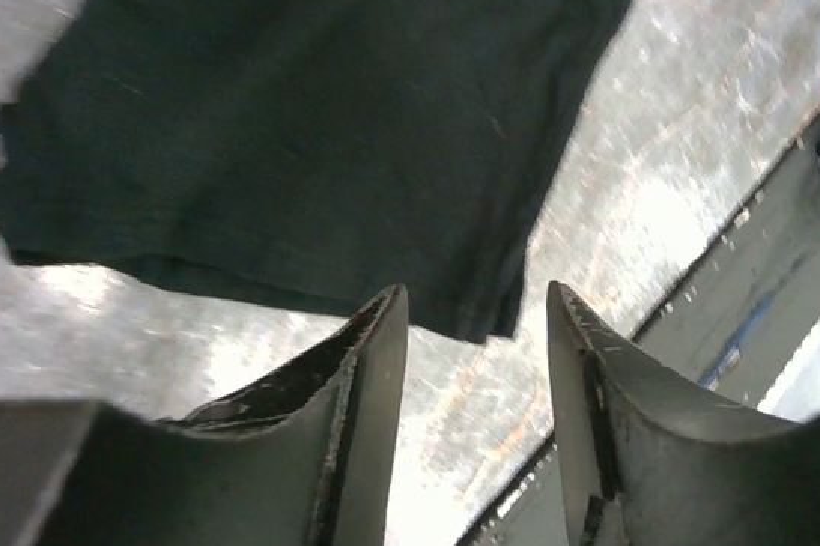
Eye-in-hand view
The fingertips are 0.100 m off the table.
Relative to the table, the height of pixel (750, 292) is 0.000 m.
